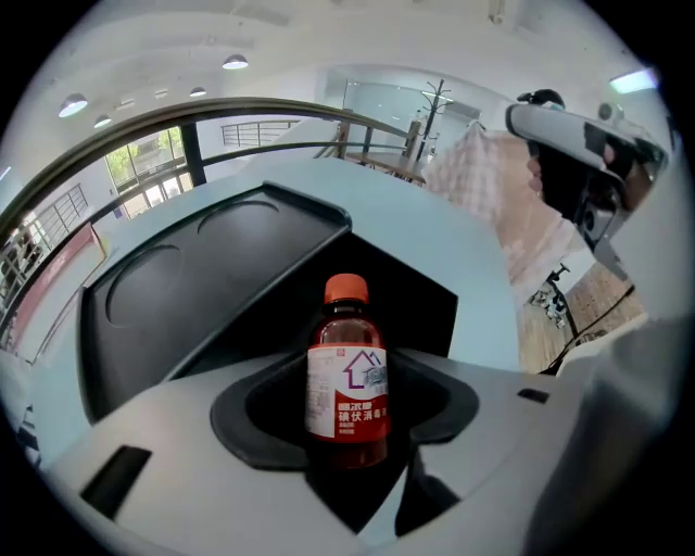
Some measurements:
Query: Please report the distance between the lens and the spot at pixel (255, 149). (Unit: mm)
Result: From where the picture was taken, the spot at pixel (255, 149) is about 632 mm away.
